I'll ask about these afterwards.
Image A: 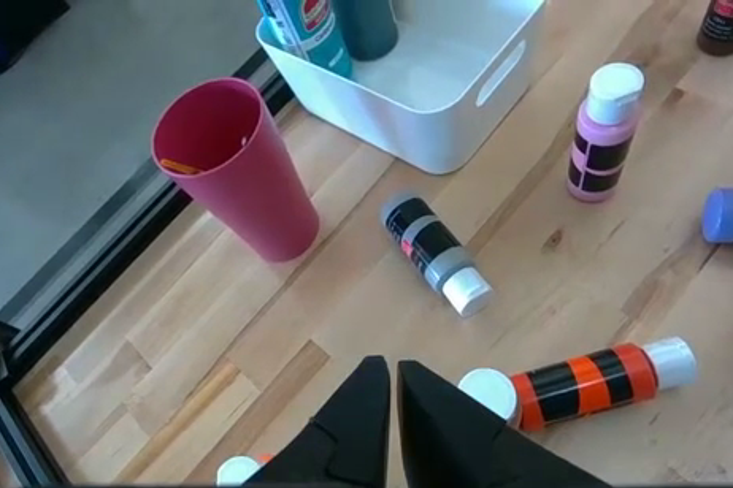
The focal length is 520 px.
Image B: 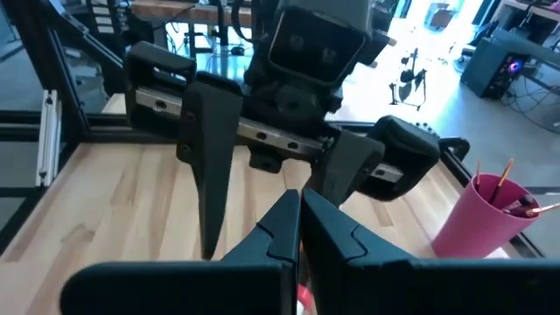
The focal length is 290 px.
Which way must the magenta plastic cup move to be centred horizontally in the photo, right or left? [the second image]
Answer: left
